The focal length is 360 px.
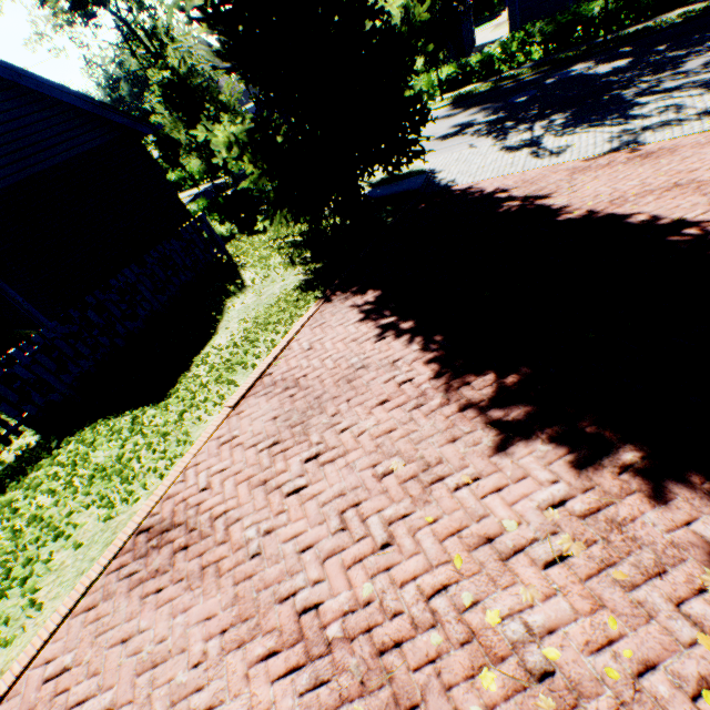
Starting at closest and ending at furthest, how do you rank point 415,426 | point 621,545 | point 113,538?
point 621,545 < point 415,426 < point 113,538

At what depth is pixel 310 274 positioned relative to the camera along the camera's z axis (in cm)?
923

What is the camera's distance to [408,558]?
2.98 m

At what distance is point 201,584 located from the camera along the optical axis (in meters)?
3.47

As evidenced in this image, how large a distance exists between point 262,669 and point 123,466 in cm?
380

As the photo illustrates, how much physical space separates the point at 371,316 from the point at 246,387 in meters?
2.44

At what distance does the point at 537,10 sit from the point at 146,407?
119 ft

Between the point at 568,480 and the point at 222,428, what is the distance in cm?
438

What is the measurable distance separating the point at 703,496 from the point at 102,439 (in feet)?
25.1

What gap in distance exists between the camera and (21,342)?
39.9 feet

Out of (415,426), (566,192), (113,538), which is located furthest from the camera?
(566,192)

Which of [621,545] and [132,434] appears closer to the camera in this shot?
[621,545]

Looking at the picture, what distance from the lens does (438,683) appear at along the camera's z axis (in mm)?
2338

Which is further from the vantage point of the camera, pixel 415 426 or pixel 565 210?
pixel 565 210

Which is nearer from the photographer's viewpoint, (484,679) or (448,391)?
(484,679)

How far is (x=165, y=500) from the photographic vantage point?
4500mm

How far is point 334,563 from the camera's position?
3.17m

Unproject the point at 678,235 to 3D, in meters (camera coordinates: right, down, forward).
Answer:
(4.78, -1.76, 5.25)

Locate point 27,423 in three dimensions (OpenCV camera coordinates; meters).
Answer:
(-6.26, 1.30, 6.78)

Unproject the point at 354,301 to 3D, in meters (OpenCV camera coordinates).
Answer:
(-0.01, -1.07, 7.06)

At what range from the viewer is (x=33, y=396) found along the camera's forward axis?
22.5ft

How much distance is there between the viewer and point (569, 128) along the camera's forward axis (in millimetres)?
11234

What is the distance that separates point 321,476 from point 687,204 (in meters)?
7.29
